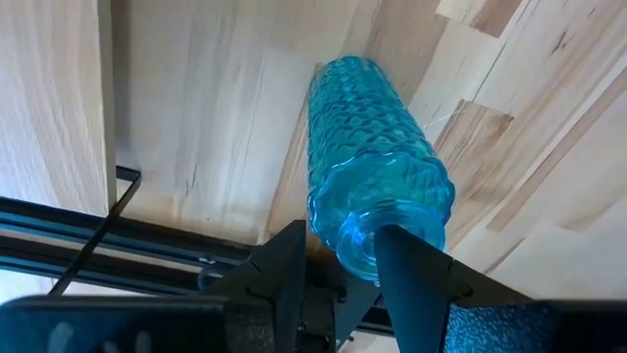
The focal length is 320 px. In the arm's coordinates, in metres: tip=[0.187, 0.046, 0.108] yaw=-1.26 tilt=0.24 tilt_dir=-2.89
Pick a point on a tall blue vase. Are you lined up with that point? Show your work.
Tall blue vase: pixel (377, 197)
Spot straight below the gripper: (344, 234)
Offset right in the picture ≈ 0.009 m
Offset up in the picture ≈ 0.018 m
Picture right, in the arm's axes = (cos(yaw), sin(yaw)) = (cos(-1.26), sin(-1.26)) = (0.306, -0.952)
Picture up, in the arm's axes = (-sin(yaw), cos(yaw)) = (0.952, 0.306)
Move = offset right × picture right + offset up × picture up = 0.009 × (0.306, -0.952) + 0.018 × (0.952, 0.306) = (0.020, -0.003) m
New position = tip + move = (0.187, 0.046) + (0.020, -0.003) = (0.207, 0.043) m
Length of the move = √(0.020² + (-0.003)²) = 0.02022 m
Lined up (within 0.02 m)? 0.02022 ≥ 0.02, so no
